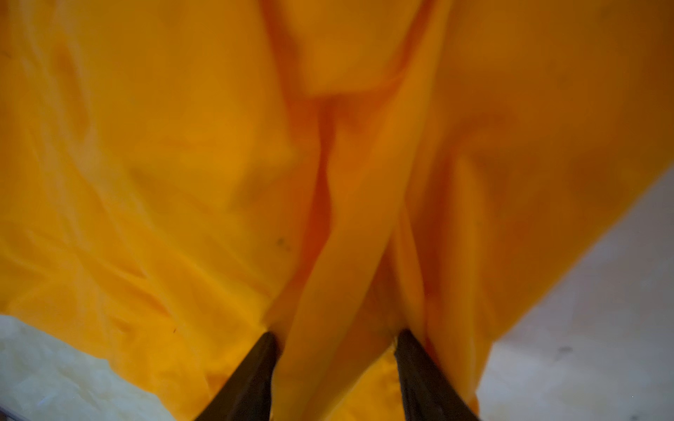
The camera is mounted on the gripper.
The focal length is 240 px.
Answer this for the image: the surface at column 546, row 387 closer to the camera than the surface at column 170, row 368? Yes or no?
yes
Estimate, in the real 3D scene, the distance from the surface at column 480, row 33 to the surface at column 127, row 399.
The distance is about 30.0 centimeters.
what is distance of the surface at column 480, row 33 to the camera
Approximately 6.5 centimeters.
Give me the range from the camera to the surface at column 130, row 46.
6.7 centimeters from the camera.
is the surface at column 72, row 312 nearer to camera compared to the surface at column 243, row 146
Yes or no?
no
